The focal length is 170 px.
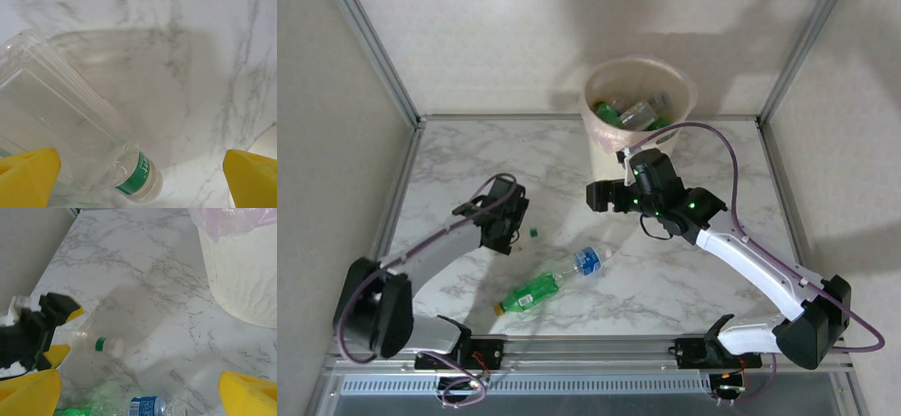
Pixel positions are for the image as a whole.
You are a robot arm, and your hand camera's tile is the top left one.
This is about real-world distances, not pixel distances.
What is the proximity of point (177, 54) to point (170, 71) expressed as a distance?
0.018m

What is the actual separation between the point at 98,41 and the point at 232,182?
0.131 meters

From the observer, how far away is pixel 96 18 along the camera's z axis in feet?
0.428

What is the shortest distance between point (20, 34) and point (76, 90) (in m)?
0.053

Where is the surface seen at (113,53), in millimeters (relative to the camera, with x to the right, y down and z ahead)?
(-21, -42, 145)

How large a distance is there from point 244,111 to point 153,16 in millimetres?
211

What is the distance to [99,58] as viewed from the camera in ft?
0.461

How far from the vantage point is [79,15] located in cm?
12.5

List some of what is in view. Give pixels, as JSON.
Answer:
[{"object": "clear plastic bottle", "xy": [65, 125]}]

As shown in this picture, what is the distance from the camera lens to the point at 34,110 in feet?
0.426

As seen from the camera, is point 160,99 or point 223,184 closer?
point 160,99

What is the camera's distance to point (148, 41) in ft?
0.512

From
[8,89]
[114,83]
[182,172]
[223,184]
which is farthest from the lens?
[223,184]

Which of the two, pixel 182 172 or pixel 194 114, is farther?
pixel 182 172

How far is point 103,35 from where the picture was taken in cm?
13.7

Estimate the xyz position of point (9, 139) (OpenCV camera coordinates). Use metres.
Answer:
(-0.098, 0.028, 0.128)

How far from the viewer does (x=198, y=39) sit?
7.11 inches

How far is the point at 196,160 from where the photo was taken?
245mm
